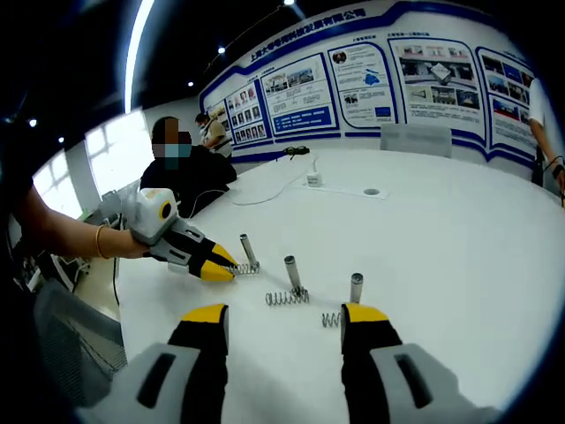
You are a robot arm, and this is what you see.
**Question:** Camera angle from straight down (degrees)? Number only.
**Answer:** 64

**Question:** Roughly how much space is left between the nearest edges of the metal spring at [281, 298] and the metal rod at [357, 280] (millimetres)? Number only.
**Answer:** 55

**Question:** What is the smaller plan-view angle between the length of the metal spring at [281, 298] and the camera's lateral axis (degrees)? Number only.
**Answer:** 6

